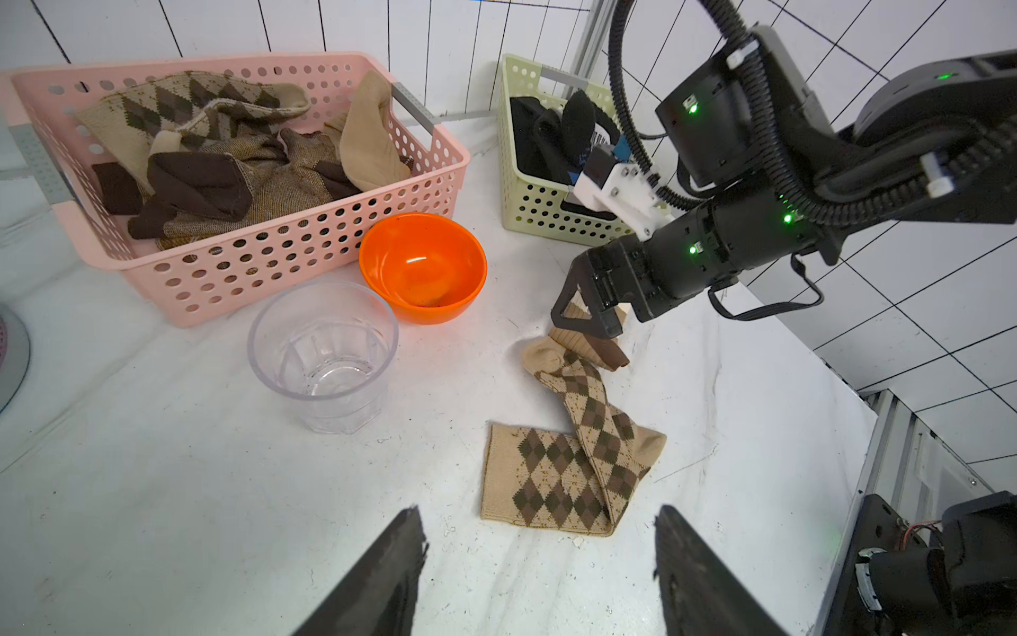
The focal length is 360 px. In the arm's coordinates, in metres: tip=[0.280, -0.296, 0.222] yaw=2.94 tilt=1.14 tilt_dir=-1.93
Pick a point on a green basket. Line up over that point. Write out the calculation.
Green basket: at (528, 203)
Spot straight below the gripper: (435, 573)
Error right in the image ≈ 0.054 m
Error up in the image ≈ 0.339 m
Image right, in the arm's axes = (cos(yaw), sin(yaw)) = (cos(2.94), sin(2.94)) = (-0.980, 0.200)
Image up, in the arm's axes = (-sin(yaw), cos(yaw)) = (-0.200, -0.980)
Move = error right × image right + error up × image up = 0.054 × (-0.980, 0.200) + 0.339 × (-0.200, -0.980) = (-0.121, -0.321) m
Goal = tip + move = (0.280, -0.296) + (-0.121, -0.321) = (0.159, -0.617) m
Distance to move = √((-0.121)² + (-0.321)²) = 0.343 m
Lined up to begin with (within 0.02 m)? 0.343 ≥ 0.02, so no
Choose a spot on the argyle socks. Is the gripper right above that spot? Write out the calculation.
Argyle socks: at (550, 478)
Spot straight below the gripper: (435, 573)
Error right in the image ≈ 0.088 m
Error up in the image ≈ 0.064 m
Image right, in the arm's axes = (cos(yaw), sin(yaw)) = (cos(2.94), sin(2.94)) = (-0.980, 0.200)
Image up, in the arm's axes = (-sin(yaw), cos(yaw)) = (-0.200, -0.980)
Move = error right × image right + error up × image up = 0.088 × (-0.980, 0.200) + 0.064 × (-0.200, -0.980) = (-0.099, -0.045) m
Goal = tip + move = (0.280, -0.296) + (-0.099, -0.045) = (0.181, -0.341) m
Distance to move = √((-0.099)² + (-0.045)²) = 0.109 m
Lined up (within 0.02 m)? 0.109 ≥ 0.02, so no
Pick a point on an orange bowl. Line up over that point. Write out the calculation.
Orange bowl: at (422, 263)
Spot straight below the gripper: (435, 573)
Error right in the image ≈ -0.051 m
Error up in the image ≈ 0.243 m
Image right, in the arm's axes = (cos(yaw), sin(yaw)) = (cos(2.94), sin(2.94)) = (-0.980, 0.200)
Image up, in the arm's axes = (-sin(yaw), cos(yaw)) = (-0.200, -0.980)
Move = error right × image right + error up × image up = -0.051 × (-0.980, 0.200) + 0.243 × (-0.200, -0.980) = (0.001, -0.248) m
Goal = tip + move = (0.280, -0.296) + (0.001, -0.248) = (0.281, -0.544) m
Distance to move = √(0.001² + (-0.248)²) = 0.248 m
Lined up to begin with (within 0.02 m)? 0.248 ≥ 0.02, so no
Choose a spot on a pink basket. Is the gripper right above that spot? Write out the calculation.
Pink basket: at (461, 160)
Spot straight below the gripper: (435, 573)
Error right in the image ≈ -0.031 m, ignoring height (the point only appears right of the landing spot because of the viewpoint)
Error up in the image ≈ 0.323 m
Image right, in the arm's axes = (cos(yaw), sin(yaw)) = (cos(2.94), sin(2.94)) = (-0.980, 0.200)
Image up, in the arm's axes = (-sin(yaw), cos(yaw)) = (-0.200, -0.980)
Move = error right × image right + error up × image up = -0.031 × (-0.980, 0.200) + 0.323 × (-0.200, -0.980) = (-0.034, -0.323) m
Goal = tip + move = (0.280, -0.296) + (-0.034, -0.323) = (0.246, -0.619) m
Distance to move = √((-0.034)² + (-0.323)²) = 0.325 m
Lined up (within 0.02 m)? 0.325 ≥ 0.02, so no
